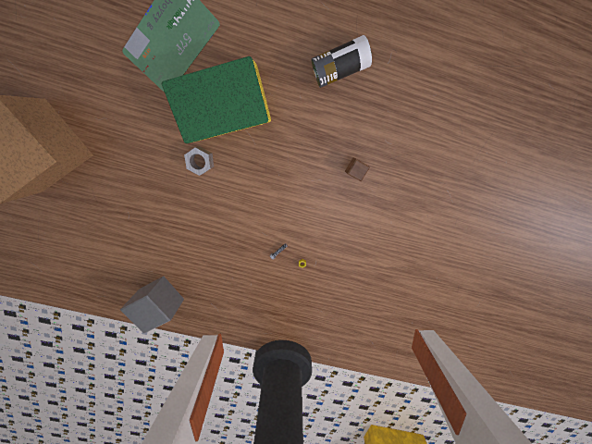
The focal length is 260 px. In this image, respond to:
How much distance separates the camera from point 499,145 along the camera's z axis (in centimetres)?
28.0

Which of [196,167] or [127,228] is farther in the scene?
[127,228]

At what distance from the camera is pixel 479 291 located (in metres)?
0.35

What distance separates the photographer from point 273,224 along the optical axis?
0.32 m

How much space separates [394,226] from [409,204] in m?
0.03

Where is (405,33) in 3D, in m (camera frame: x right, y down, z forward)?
(0.104, -0.178, 0.242)

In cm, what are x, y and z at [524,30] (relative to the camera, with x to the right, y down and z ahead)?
(21.5, -18.0, 24.1)

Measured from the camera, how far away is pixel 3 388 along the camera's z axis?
1.39 metres

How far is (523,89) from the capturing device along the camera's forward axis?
0.850 ft

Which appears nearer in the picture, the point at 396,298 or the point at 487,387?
the point at 396,298

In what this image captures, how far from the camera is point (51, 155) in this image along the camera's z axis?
24.0 cm

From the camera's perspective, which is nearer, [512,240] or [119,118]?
[119,118]

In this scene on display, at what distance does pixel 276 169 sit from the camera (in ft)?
0.95

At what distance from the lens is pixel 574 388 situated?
421mm

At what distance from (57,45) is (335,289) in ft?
1.31

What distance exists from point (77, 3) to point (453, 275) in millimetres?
503

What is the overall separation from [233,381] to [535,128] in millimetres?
1553
